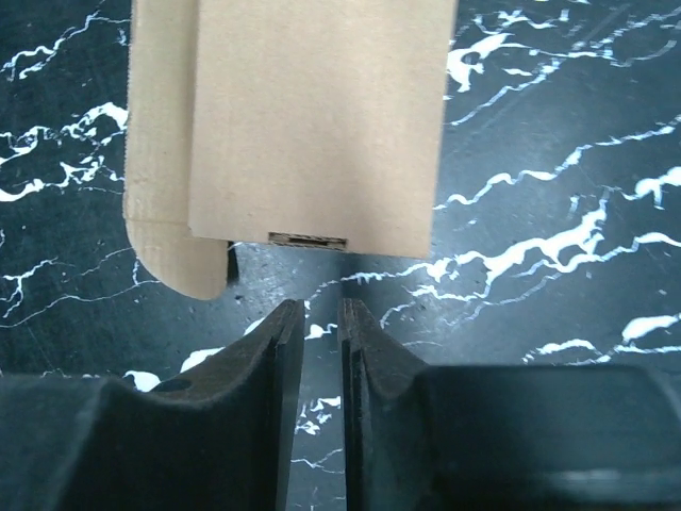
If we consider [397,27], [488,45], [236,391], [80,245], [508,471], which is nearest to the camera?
[508,471]

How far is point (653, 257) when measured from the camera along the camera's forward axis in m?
0.20

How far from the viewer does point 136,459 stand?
1.52 inches

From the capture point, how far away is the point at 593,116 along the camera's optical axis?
19.8cm

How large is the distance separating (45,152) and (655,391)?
0.26 meters

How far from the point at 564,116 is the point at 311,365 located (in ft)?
0.58

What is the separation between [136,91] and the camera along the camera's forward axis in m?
0.16

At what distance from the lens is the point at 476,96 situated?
0.654 ft

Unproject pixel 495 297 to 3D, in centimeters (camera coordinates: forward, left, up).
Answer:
(21.0, -7.8, -1.9)

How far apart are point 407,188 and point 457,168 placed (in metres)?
0.06

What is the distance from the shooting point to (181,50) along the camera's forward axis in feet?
0.50

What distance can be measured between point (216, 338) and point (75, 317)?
7.8cm

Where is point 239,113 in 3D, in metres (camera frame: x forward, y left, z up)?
(0.154, 0.037, 0.054)

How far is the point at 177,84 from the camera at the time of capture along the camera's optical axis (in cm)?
15.5

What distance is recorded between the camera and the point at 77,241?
0.22 metres

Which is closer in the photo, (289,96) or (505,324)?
(289,96)

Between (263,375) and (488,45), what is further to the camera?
(488,45)
